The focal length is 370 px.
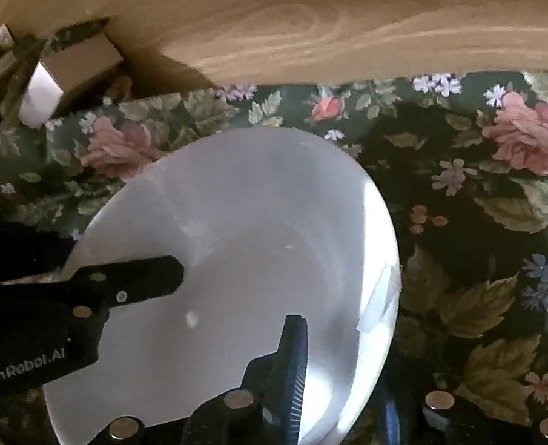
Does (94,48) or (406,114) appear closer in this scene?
(406,114)

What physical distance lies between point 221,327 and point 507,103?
0.658 feet

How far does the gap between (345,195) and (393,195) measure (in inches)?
2.34

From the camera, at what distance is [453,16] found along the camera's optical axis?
179mm

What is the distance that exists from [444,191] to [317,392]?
111 mm

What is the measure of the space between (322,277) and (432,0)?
0.170 metres

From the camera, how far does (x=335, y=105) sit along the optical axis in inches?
9.27

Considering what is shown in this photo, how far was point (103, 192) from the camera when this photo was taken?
263 millimetres

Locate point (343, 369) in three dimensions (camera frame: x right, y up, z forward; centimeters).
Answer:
(2.3, -5.1, 12.1)

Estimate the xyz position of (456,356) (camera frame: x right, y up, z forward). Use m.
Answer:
(0.065, -0.049, 0.118)

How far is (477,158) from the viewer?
6.86 inches

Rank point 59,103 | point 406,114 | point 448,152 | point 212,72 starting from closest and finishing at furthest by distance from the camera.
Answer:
point 448,152, point 406,114, point 59,103, point 212,72

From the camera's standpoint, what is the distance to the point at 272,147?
0.149 m

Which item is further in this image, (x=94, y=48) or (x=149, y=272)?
(x=94, y=48)

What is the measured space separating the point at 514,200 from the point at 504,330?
0.068 m

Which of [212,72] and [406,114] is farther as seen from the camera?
[212,72]

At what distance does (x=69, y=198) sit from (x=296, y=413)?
0.916 feet

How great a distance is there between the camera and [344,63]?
0.231m

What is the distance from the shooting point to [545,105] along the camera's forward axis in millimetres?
172

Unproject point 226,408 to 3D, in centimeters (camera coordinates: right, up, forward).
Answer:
(-1.2, -4.1, 7.5)

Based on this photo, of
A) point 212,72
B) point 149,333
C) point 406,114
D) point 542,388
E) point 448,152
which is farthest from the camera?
point 212,72

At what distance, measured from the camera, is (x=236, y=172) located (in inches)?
6.46

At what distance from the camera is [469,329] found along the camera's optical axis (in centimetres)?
12.2
